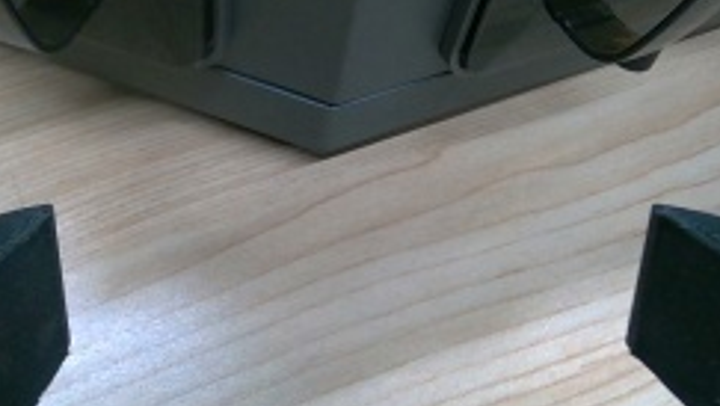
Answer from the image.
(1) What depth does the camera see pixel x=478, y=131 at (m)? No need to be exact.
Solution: 0.18 m.
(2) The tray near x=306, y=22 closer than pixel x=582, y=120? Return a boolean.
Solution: True
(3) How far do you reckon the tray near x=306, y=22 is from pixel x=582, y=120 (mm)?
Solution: 96 mm.
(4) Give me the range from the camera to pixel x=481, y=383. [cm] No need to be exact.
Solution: 14 cm.
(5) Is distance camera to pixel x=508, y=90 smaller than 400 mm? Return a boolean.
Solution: True
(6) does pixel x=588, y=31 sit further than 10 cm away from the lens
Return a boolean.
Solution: True
